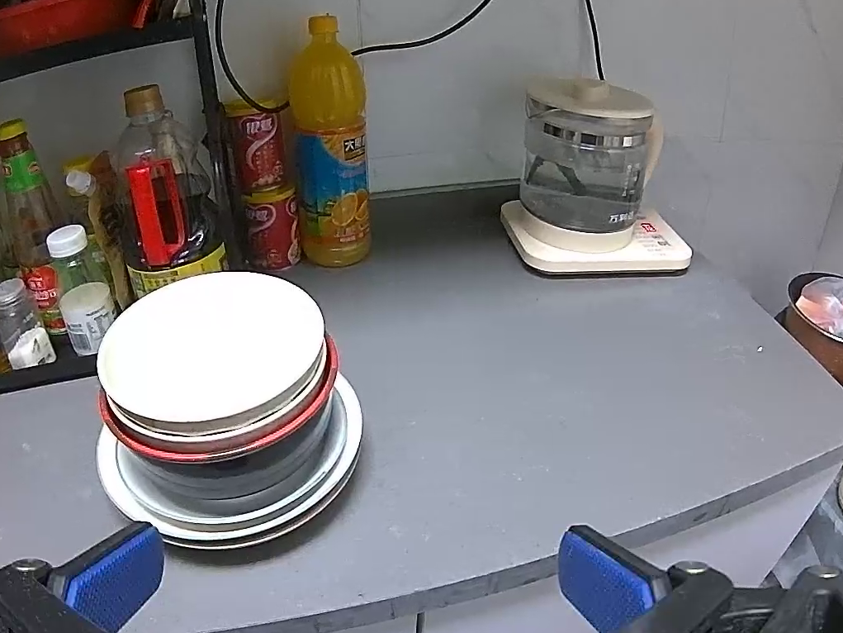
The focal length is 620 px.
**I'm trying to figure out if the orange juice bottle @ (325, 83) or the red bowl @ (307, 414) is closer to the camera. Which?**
The red bowl sits closer.

